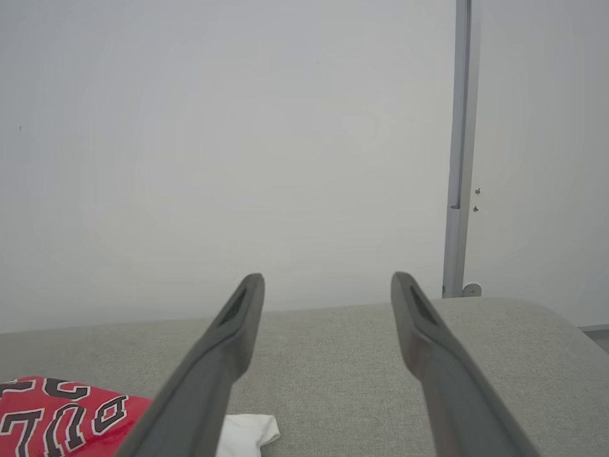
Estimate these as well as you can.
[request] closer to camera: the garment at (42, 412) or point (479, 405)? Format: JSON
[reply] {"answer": "point (479, 405)"}
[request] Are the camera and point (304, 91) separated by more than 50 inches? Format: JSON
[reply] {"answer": false}
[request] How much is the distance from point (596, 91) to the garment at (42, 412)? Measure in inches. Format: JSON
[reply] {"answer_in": 36.8}
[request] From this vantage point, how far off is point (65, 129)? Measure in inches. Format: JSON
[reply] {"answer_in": 22.3}
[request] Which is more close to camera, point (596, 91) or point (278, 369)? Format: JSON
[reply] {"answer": "point (278, 369)"}
